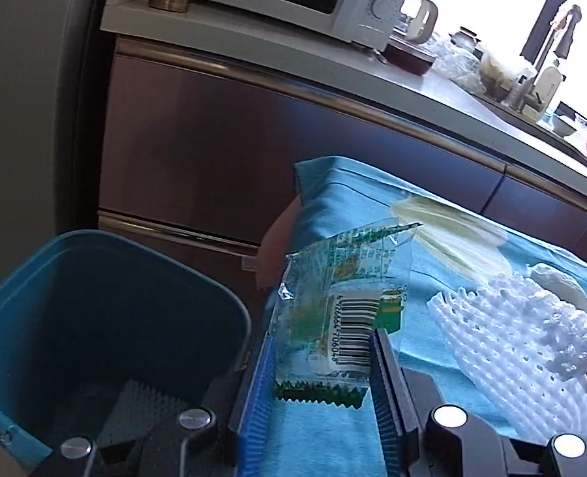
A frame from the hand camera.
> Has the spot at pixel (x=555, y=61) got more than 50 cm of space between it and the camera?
Yep
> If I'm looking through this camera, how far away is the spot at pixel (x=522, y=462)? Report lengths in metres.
About 0.064 m
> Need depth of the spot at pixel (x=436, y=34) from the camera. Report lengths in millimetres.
About 988 mm
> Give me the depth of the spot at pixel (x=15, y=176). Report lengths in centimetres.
About 52.4 cm
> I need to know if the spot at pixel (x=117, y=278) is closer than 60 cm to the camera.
Yep
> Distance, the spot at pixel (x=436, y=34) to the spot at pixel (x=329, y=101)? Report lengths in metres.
About 0.644 m
